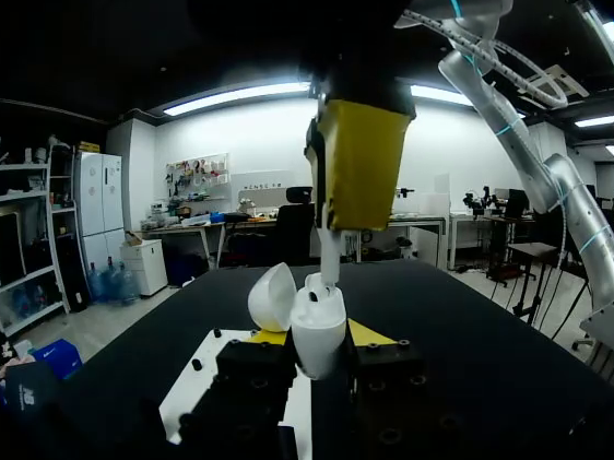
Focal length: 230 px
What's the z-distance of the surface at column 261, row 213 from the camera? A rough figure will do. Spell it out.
Three hundred five centimetres.
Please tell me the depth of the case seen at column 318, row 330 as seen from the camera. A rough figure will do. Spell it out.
Nine centimetres.
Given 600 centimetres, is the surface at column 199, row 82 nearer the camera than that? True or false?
True.
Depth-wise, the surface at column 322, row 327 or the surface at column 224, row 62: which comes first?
The surface at column 322, row 327.
